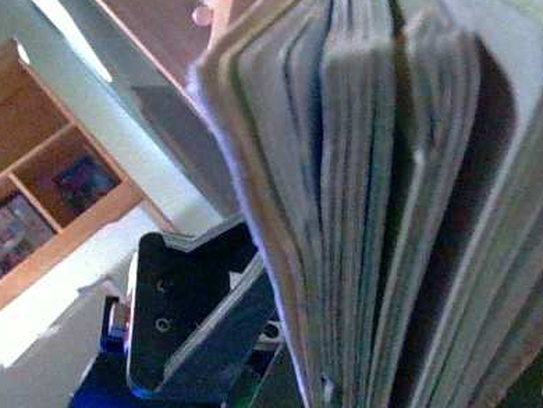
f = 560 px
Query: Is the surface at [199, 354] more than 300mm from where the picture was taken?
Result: No
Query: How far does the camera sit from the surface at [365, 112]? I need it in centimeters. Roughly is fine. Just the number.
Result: 6
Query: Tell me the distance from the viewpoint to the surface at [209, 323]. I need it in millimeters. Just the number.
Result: 178
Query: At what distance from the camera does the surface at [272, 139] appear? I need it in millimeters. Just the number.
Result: 63
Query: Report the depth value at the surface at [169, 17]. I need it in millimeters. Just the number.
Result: 647
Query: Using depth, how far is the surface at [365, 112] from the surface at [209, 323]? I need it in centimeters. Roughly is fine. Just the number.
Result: 13
